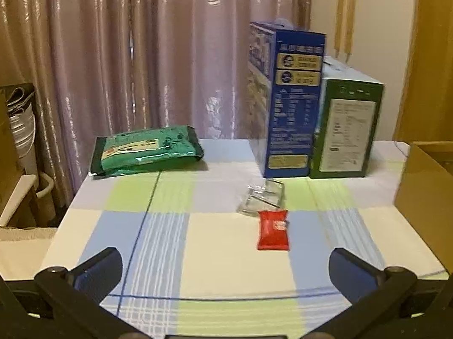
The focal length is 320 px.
- width (the red sachet at (272, 221)): 4.0 cm.
- the red sachet at (272, 221) compared to the green packet at (143, 151), nearer: The red sachet.
- the green packet at (143, 151) overall length: 22.0 cm.
- the blue carton depth from viewpoint: 49.3 cm.
- the red sachet at (272, 221) estimated length: 5.8 cm.
